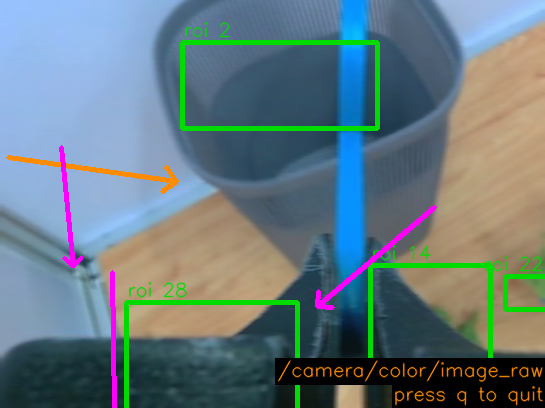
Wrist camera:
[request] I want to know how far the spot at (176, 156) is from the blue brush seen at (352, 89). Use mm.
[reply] Just about 577 millimeters.
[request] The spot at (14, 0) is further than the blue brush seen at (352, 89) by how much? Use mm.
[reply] About 330 millimeters.
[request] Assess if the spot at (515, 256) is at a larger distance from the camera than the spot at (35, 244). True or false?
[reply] False.
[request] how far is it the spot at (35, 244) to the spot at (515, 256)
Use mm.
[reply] Straight line: 623 millimeters.
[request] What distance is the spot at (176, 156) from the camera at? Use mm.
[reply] That's 689 millimeters.
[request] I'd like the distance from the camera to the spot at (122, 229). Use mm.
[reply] It's 747 millimeters away.
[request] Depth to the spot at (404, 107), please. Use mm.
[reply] Somewhere near 561 millimeters.
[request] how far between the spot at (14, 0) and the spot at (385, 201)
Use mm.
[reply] That's roughly 376 millimeters.
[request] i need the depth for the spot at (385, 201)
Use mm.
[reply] About 432 millimeters from the camera.
